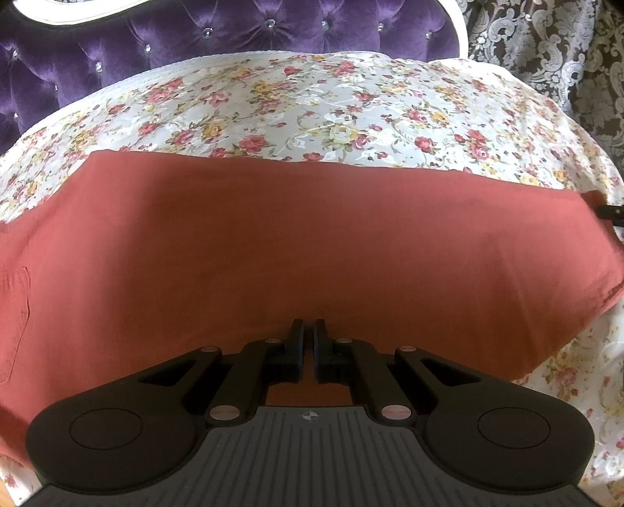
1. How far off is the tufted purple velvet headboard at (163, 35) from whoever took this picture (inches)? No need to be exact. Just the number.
12
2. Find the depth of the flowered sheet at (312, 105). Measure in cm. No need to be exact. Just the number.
29
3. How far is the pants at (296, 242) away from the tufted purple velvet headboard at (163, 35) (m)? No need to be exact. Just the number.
0.44
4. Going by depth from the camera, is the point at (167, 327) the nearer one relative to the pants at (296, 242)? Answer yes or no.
Yes.
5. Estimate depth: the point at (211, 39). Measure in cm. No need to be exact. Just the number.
34
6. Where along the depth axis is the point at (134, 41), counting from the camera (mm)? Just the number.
304
